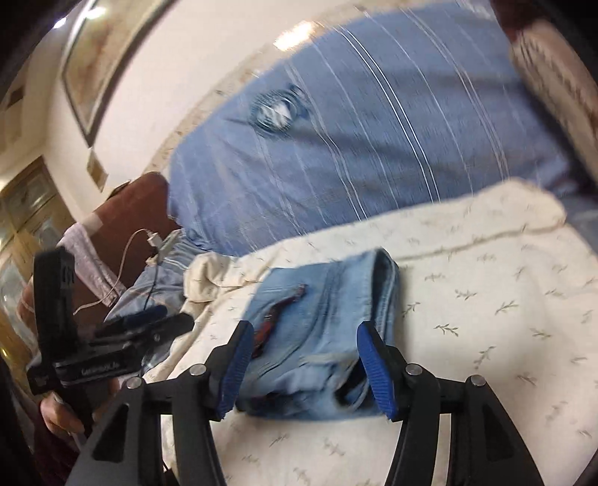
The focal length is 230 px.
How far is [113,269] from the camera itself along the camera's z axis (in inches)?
27.93

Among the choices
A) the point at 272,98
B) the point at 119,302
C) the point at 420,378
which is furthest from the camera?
the point at 119,302

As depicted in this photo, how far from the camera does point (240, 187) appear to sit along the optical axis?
0.534 m

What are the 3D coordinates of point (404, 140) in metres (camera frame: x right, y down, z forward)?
(0.177, -0.216, 0.332)

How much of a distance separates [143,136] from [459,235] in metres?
1.378

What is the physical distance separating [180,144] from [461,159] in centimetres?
79.6

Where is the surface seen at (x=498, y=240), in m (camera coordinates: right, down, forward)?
(0.241, -0.029, 0.206)

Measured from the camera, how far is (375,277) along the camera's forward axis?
8.62 inches

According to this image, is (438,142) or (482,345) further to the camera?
(438,142)

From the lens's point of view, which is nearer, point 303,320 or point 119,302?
point 303,320

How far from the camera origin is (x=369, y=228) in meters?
0.394

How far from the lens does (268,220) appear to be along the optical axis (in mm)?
530

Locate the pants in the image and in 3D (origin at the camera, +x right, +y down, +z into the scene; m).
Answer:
[321, 328], at (0.018, 0.063, 0.217)

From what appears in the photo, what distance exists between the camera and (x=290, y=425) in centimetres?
20.0

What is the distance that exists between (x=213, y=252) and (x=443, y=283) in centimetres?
53.1

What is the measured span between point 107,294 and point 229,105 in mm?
799

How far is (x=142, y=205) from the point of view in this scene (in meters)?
0.873

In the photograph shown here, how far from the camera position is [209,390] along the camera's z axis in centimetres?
7.0

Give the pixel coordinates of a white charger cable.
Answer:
[152, 239]
